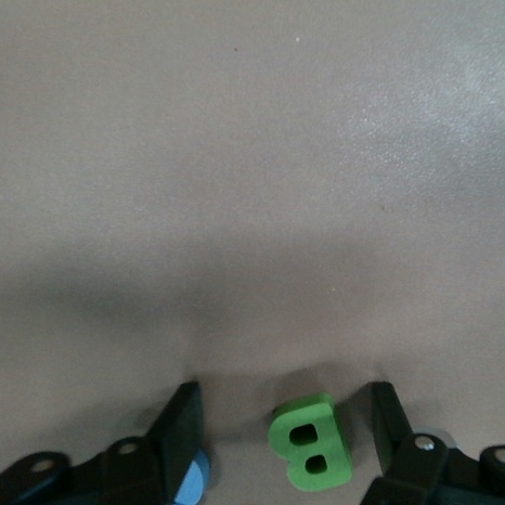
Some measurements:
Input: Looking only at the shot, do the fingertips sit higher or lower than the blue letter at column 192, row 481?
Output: Higher.
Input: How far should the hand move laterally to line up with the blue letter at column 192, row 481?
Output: Left: 3.2 cm.
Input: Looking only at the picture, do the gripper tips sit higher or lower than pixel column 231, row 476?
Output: Higher.
